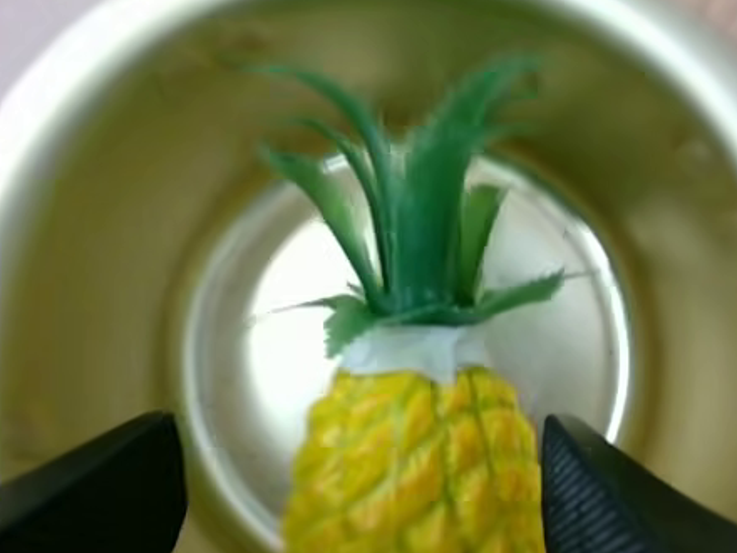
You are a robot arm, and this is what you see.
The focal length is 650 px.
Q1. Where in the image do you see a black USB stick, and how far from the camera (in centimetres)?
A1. No black USB stick in this image

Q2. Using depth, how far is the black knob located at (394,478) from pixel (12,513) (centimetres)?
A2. Black knob not found

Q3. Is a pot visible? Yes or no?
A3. Yes

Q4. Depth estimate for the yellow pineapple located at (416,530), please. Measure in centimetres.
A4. 10.9

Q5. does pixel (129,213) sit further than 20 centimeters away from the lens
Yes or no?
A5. No

